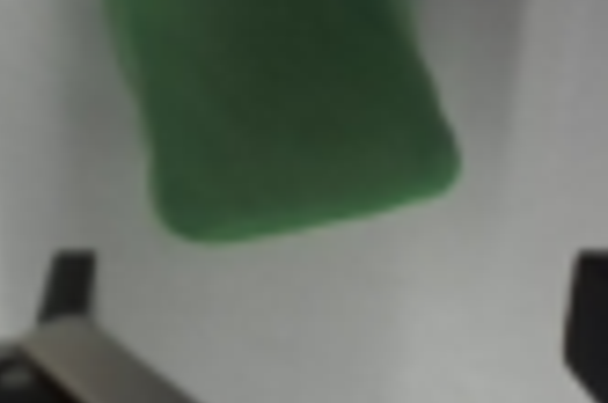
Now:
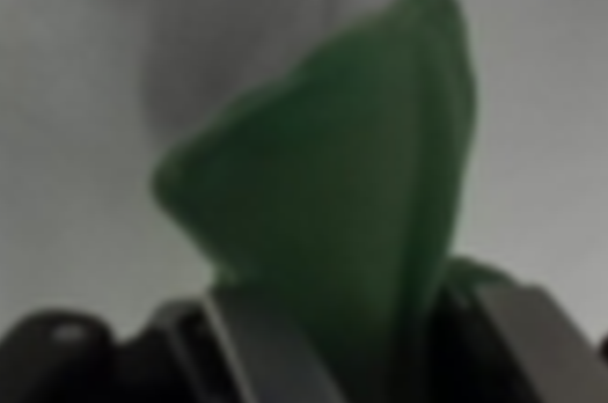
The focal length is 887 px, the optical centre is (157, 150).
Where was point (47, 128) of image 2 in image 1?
[77, 81]
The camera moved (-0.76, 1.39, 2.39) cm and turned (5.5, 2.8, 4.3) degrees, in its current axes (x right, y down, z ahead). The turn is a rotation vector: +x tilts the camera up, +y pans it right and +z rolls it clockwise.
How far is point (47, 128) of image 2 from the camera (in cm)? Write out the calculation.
Same point in image 1: (77, 81)
Lens distortion: small
Without the rotation = (77, 81) rotated by (-5.5, -2.8, -4.3) degrees = (32, 174)
Shift in y = 174 - 128 = 46 px
Pixels from centre = 174 - 150 = 24 px
Depth = (focal length × move down - pixels from centre × move ahead) / shift = (887 × 1.39 - 24 × 2.39) / 46 = (1232.93 - 57.36) / 46 = 1175.57 / 46 = 25.6 cm
